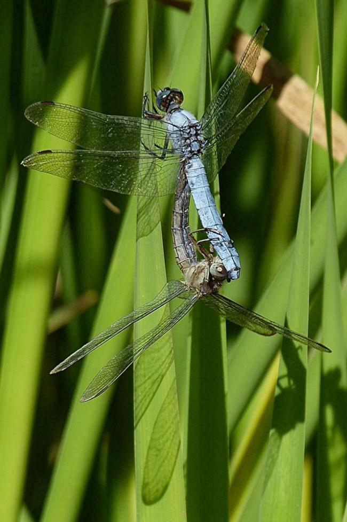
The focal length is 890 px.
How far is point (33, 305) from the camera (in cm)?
20.2
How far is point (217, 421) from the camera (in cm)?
18.3
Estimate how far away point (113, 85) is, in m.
0.245
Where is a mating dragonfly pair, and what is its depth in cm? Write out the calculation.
Location: (164, 173)
Edges: (156, 93), (174, 323)
Size in the image = √((174 − 156)² + (323 − 93)²) = 231 px
Real size ≈ 5.2 cm
Depth = focal length × real size / size in the image = 890 × 5.2 / 231 = 20.0 cm
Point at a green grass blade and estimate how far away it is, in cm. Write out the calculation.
Location: (164, 402)
Edges: (149, 6), (160, 518)
Size in the image = √((160 − 149)² + (518 − 6)²) = 512 px
Real size ≈ 10.1 cm
Depth = focal length × real size / size in the image = 890 × 10.1 / 512 = 17.6 cm
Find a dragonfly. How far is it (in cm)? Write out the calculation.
Location: (189, 294)
Edges: (50, 371), (226, 271)
Size in the image = √((226 − 50)² + (371 − 271)²) = 202 px
Real size ≈ 4.2 cm
Depth = focal length × real size / size in the image = 890 × 4.2 / 202 = 18.5 cm
